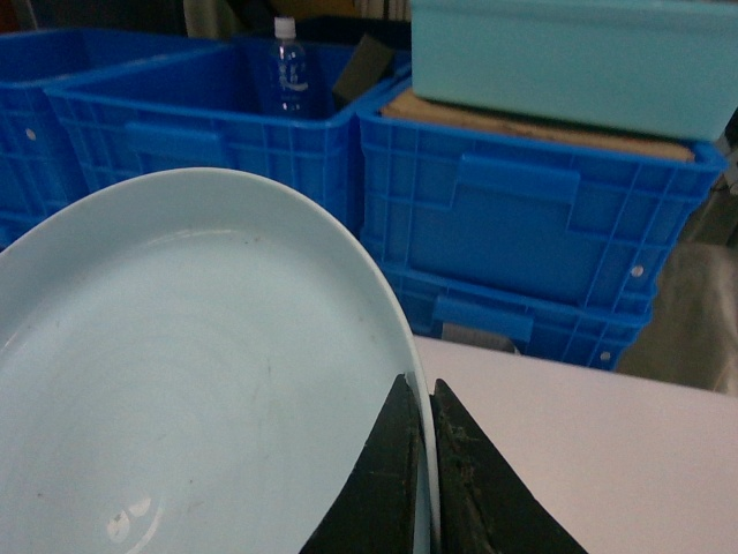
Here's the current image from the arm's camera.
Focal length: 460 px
**Question:** How long would a straight line from the surface at (416, 291) to the surface at (492, 472) be? No need to be exact.
**Answer:** Roughly 17 inches

**Question:** I want to know how far the surface at (254, 178) is from the camera. No need to be exact.
**Answer:** Roughly 5 inches

**Question:** Guess how far the surface at (416, 291) is from the lens. No need to be exact.
**Answer:** Roughly 20 inches

**Question:** Find the depth of the surface at (403, 398). No need to be exact.
**Answer:** Roughly 3 inches

